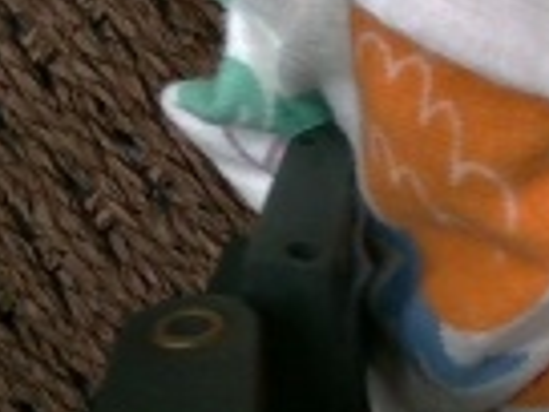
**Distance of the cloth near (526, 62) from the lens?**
I'd say 66 millimetres.

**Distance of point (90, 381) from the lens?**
I'd say 152 millimetres.

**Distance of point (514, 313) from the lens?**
I'd say 78 millimetres.

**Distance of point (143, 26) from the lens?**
I'd say 140 millimetres.

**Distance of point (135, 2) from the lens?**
I'd say 139 millimetres.

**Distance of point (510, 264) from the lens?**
I'd say 77 millimetres.

